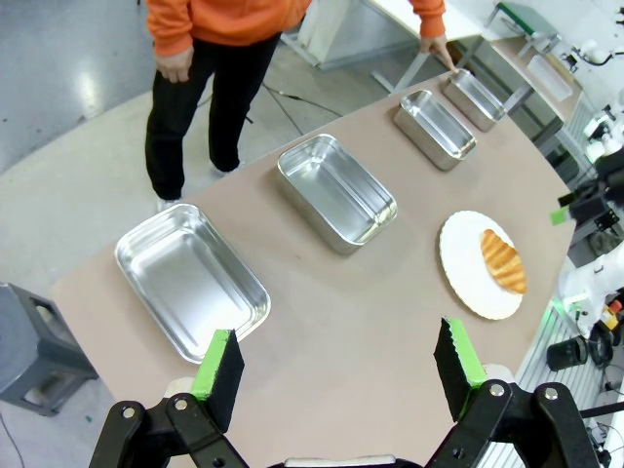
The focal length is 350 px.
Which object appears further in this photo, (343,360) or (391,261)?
(391,261)

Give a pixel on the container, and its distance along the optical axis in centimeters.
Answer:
[478,95], 88.2 centimeters

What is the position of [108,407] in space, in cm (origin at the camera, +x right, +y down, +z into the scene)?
(-69.8, 57.6, 97.8)

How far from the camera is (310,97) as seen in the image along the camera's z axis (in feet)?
6.393

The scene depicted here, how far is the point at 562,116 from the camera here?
123.3cm

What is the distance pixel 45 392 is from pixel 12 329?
396 mm

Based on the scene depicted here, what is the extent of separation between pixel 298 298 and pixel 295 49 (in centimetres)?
205.0

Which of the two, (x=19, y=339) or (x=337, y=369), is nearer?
(x=337, y=369)

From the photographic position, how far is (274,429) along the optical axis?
1.325 ft

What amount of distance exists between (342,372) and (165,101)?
845mm

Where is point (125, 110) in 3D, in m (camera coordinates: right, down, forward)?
(-0.945, -0.651, 1.539)

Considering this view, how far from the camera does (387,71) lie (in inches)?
90.54

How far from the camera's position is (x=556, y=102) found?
1.282 meters

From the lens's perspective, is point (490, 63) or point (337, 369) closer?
point (337, 369)

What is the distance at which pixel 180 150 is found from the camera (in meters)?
1.121

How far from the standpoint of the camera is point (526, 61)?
139.5 centimetres

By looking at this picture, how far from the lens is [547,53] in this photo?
1634mm

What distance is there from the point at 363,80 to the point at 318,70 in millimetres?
308
